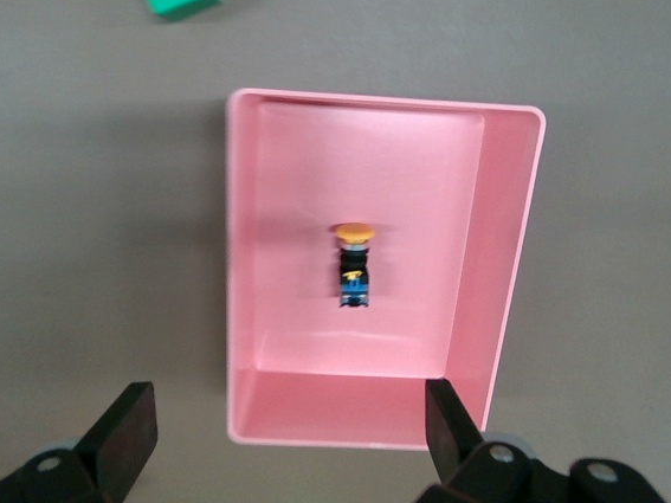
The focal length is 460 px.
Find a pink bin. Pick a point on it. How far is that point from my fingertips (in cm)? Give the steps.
Where the fingertips would meet: pixel (290, 387), depth ≈ 16.4 cm
Pink bin: pixel (438, 172), depth ≈ 45.4 cm
Forward = object depth - fingertip depth = 45.4 - 16.4 = 29.0 cm
Right of the fingertips ≈ 12.7 cm
Down from the fingertips ≈ -10.8 cm
Total distance = √(forward² + right² + down²) = √(29.0² + 12.7² + (-10.8)²) = 33.5 cm
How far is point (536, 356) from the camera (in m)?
0.519
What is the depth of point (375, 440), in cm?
44.1
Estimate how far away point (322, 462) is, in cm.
56.2
